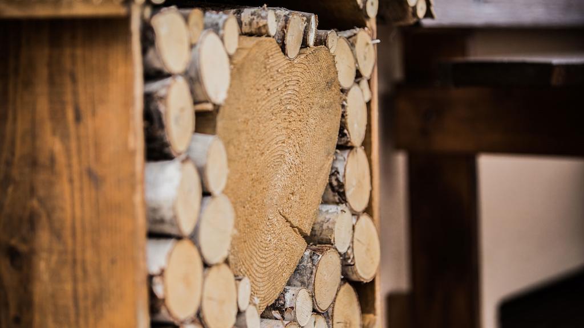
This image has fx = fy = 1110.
### Of the split log at 276,158 and the cut log end at 209,69, which lies nearer to the camera?
A. the split log B. the cut log end
B. the cut log end

### what is distance of the birch log at 173,279 to the camera
A. 101.0 cm B. 61.0 cm
A. 101.0 cm

